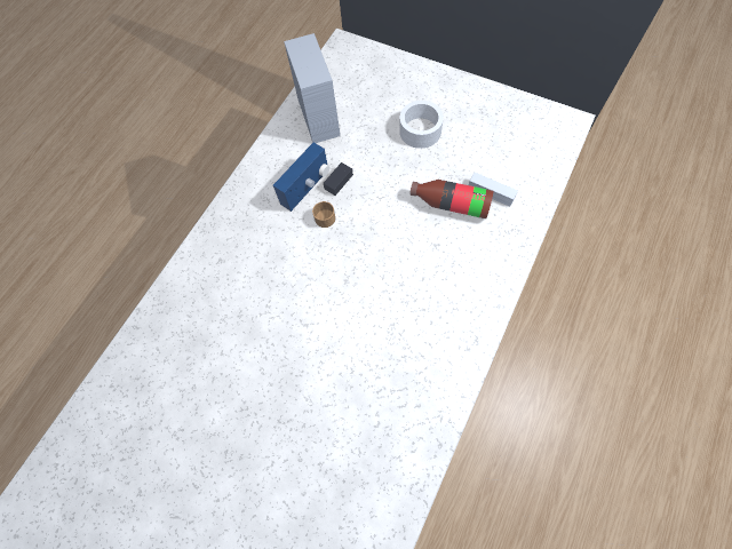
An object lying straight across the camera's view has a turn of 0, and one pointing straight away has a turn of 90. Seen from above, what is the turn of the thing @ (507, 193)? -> 29°
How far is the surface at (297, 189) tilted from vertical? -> 0°
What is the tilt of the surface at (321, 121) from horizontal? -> 90°
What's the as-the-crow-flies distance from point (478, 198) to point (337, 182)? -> 30.3 centimeters
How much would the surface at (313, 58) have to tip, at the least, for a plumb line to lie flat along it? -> 90°
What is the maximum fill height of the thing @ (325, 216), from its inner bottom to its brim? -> 3.1 centimeters
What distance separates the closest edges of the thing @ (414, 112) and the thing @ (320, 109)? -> 13.9 centimeters
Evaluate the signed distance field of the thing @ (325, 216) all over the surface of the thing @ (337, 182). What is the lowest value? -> 3.7 centimeters
